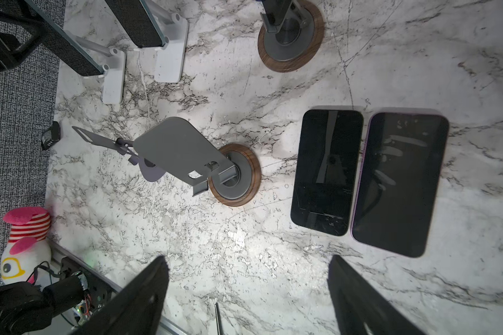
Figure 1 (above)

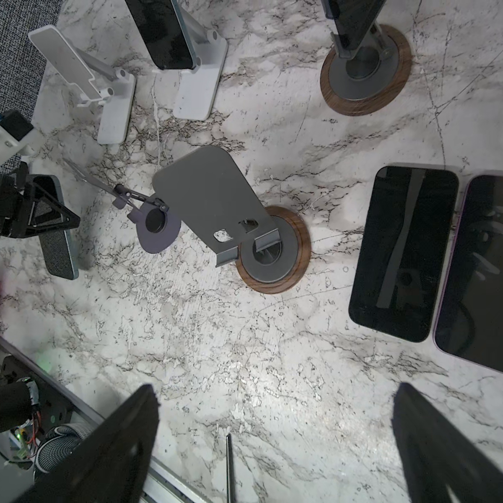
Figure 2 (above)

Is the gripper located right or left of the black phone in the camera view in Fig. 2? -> Right
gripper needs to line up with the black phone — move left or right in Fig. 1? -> Right
